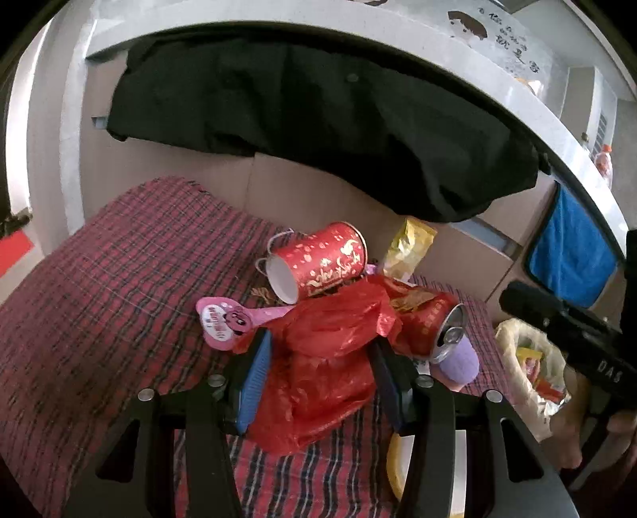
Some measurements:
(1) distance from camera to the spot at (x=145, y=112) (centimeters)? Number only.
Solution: 23.3
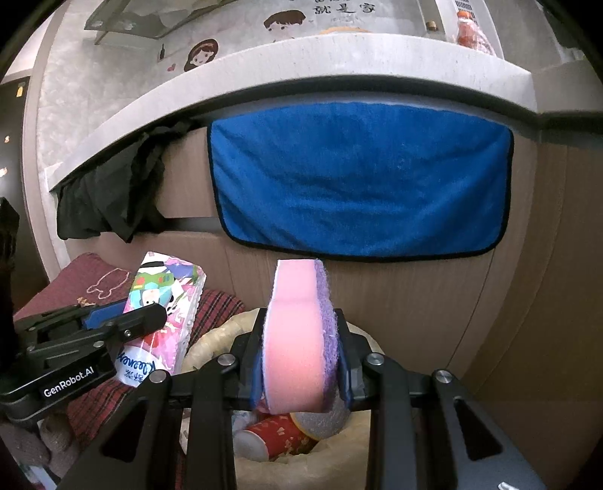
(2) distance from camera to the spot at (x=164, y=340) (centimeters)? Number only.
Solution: 13.9
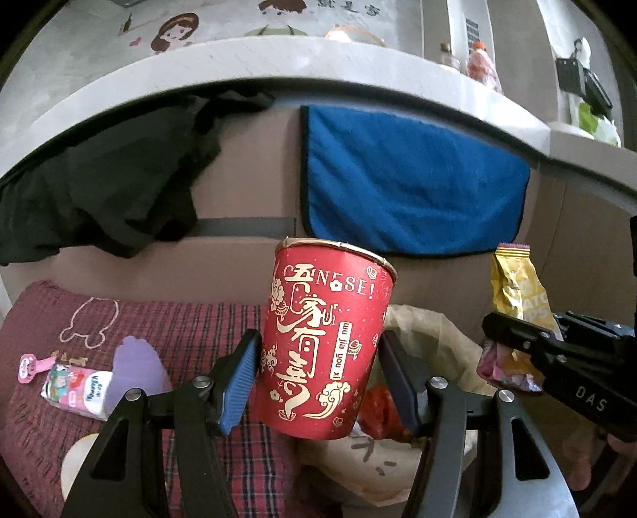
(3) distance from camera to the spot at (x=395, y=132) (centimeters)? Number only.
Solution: 23.4
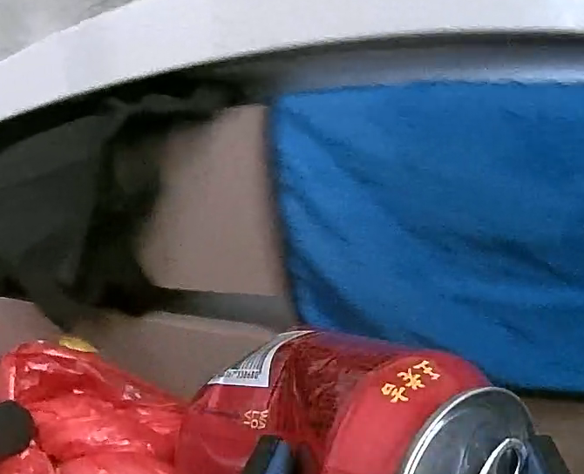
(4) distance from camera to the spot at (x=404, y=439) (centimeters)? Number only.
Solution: 9.5
